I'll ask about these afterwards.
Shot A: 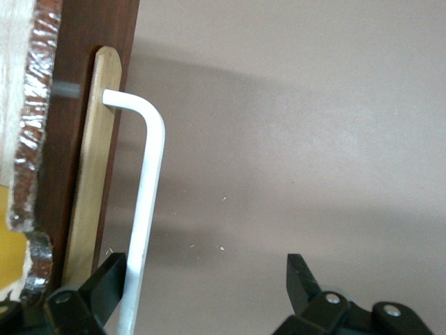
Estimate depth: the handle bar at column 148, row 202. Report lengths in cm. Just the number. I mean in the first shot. 12.8
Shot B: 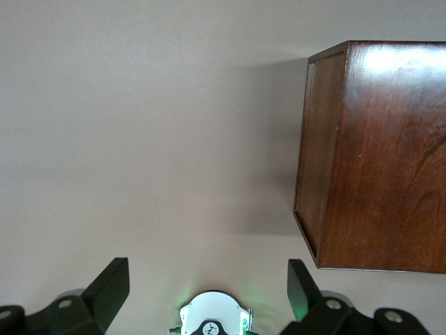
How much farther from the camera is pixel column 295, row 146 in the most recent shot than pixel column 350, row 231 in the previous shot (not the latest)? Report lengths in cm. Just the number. 30.2
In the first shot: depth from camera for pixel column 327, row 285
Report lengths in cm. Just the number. 29.6
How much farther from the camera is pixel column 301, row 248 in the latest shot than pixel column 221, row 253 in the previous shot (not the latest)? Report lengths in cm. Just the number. 37.9
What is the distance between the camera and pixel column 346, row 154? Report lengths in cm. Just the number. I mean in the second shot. 38.6
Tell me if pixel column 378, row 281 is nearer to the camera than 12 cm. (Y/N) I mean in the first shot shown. N.
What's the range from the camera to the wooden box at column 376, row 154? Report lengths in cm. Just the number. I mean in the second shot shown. 38.5
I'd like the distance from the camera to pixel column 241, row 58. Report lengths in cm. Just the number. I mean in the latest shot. 55.3
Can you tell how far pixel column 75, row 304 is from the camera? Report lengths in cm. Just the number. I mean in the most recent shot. 10.4
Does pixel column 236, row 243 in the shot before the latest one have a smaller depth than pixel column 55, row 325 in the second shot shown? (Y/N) N.
